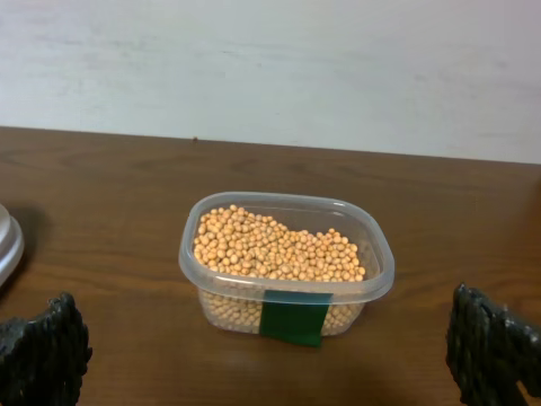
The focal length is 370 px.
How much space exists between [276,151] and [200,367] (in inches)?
15.71

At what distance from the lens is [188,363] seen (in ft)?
0.874

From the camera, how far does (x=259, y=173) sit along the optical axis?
1.750 feet

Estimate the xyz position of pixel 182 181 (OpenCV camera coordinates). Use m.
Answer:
(-0.120, -0.030, 0.491)

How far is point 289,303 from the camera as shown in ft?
0.801

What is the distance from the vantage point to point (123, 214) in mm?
412

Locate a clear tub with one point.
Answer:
(287, 262)

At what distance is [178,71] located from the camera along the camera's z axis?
55.1cm

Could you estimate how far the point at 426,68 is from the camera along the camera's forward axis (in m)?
0.576

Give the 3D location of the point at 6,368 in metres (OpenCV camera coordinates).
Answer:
(-0.049, 0.031, 0.066)

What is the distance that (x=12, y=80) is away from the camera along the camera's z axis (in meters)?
0.537

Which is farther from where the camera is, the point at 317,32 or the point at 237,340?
the point at 317,32

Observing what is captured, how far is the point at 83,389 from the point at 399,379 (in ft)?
0.736

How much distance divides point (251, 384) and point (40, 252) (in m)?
0.243

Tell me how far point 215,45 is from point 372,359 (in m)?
0.462

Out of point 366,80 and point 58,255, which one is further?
point 366,80

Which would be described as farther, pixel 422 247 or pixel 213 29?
pixel 213 29

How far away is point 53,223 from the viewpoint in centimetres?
38.6
